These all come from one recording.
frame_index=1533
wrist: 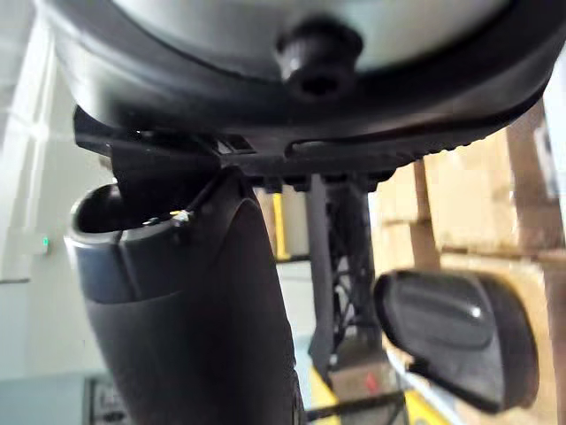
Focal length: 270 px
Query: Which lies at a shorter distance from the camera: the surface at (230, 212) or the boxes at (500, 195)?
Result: surface at (230, 212)
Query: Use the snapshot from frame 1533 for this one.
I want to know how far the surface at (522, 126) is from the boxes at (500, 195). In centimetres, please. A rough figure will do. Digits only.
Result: 7
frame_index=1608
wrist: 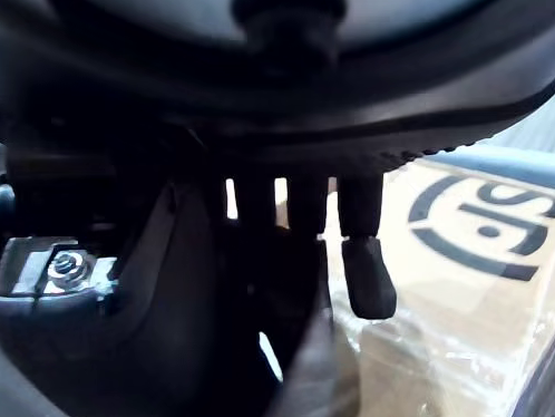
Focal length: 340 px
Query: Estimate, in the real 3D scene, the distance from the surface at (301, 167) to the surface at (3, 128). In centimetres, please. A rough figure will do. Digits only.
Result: 6
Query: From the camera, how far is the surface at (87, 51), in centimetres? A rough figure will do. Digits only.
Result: 5
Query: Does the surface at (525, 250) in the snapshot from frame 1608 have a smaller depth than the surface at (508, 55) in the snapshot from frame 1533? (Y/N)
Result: N
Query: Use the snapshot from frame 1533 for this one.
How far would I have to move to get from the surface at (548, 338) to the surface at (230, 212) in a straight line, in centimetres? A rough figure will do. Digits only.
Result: 34
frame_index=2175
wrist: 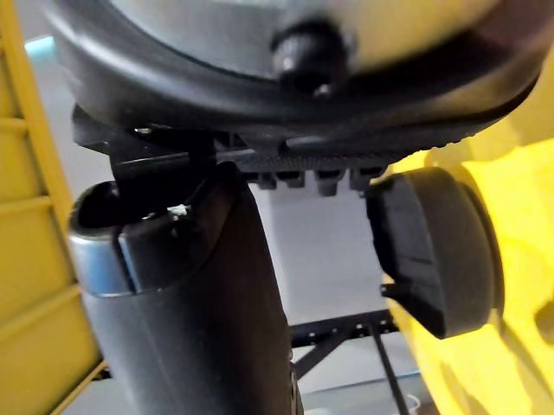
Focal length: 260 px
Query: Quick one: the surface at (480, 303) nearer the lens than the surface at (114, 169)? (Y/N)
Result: N
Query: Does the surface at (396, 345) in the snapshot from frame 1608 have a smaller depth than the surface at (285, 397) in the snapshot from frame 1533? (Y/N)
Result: N
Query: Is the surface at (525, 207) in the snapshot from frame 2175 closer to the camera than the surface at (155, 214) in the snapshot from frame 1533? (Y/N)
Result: N
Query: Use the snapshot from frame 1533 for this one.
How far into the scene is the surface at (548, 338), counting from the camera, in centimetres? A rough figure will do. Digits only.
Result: 25
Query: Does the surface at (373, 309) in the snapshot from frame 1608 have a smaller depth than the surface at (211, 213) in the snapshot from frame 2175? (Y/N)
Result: N
